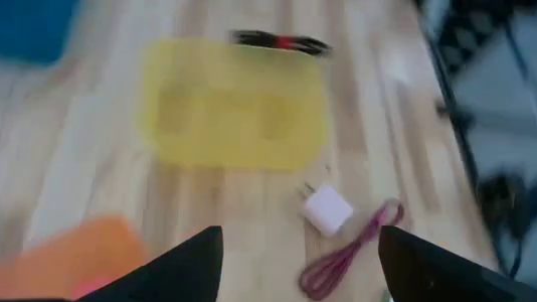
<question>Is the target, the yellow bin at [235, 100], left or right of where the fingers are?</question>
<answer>It's left for the yellow bin.</answer>
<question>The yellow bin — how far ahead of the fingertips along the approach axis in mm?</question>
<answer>About 318 millimeters, forward only.</answer>
